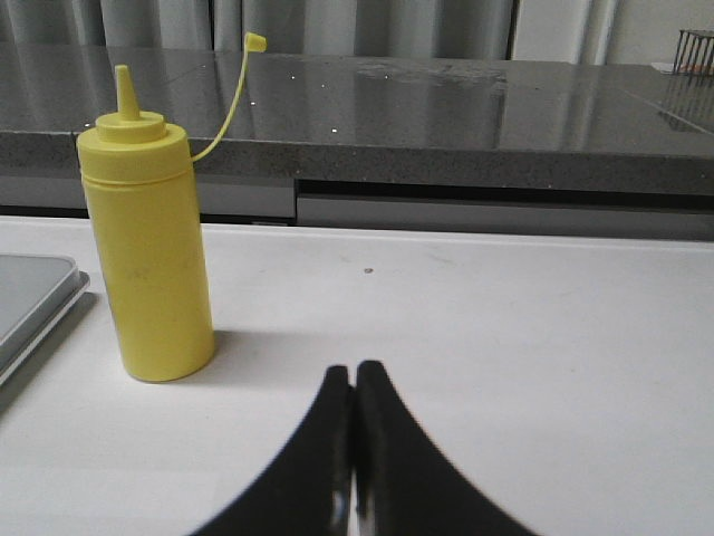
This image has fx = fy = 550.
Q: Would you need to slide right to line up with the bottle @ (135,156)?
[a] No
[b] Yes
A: [a] No
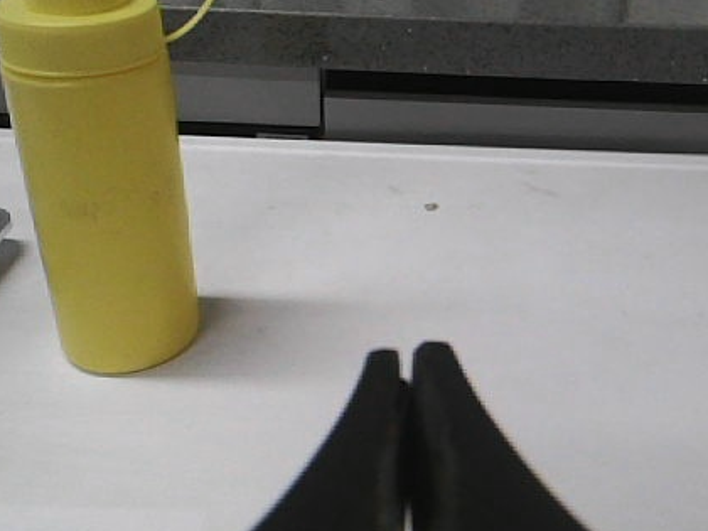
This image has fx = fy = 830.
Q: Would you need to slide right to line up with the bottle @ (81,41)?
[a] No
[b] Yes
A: [a] No
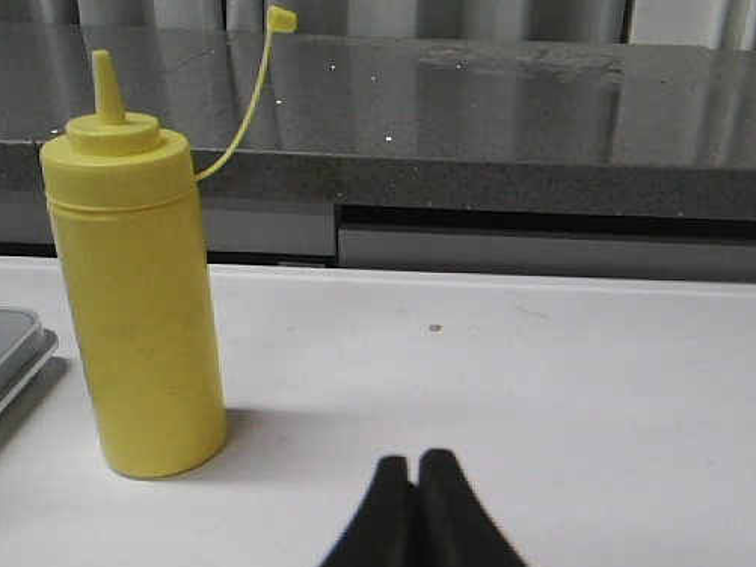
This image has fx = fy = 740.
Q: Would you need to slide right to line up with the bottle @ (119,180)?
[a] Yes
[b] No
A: [b] No
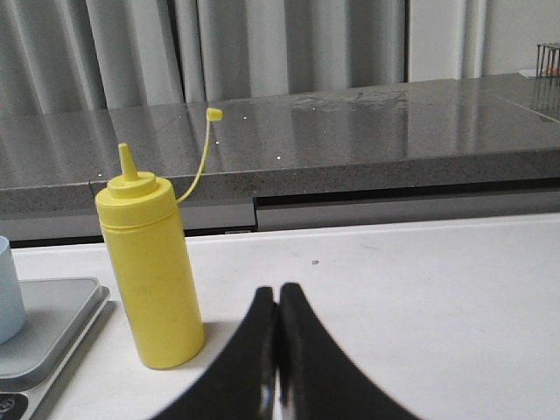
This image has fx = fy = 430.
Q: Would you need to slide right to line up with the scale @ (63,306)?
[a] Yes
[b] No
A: [b] No
